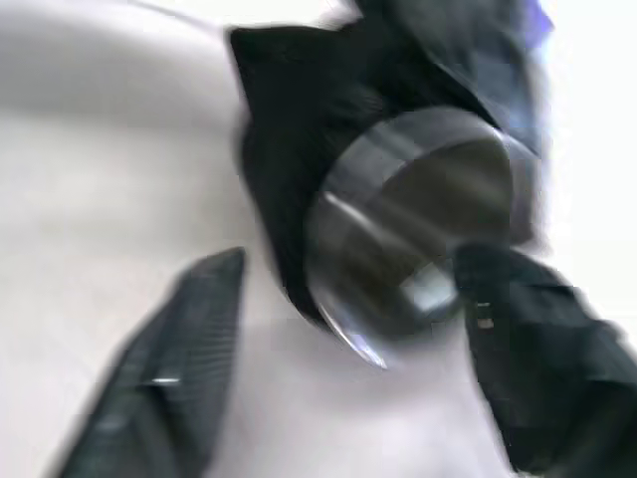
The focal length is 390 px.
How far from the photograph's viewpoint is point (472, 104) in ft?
0.338

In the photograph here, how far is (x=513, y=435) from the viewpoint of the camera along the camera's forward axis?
7.2 cm

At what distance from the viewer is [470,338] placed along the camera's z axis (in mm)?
86

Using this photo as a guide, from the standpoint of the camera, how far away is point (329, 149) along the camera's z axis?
3.99 inches

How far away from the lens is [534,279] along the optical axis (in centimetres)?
7.7

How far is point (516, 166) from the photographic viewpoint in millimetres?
104

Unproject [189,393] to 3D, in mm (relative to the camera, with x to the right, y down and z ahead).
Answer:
(-20, 25, 62)

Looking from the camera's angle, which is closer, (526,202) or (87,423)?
(87,423)

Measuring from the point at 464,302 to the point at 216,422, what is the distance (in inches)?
2.31

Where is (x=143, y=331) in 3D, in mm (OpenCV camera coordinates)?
(-29, 16, 66)

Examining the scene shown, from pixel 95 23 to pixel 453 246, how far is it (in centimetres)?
17.8

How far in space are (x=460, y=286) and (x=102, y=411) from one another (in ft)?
0.244

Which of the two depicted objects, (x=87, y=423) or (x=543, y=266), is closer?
(x=87, y=423)

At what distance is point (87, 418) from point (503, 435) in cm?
7.3

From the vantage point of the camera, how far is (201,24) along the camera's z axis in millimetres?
199

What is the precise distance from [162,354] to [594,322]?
0.072m

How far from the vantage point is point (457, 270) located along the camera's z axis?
0.093 m

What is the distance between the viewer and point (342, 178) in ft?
0.325

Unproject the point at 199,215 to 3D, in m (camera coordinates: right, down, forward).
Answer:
(-0.037, -0.008, 0.129)
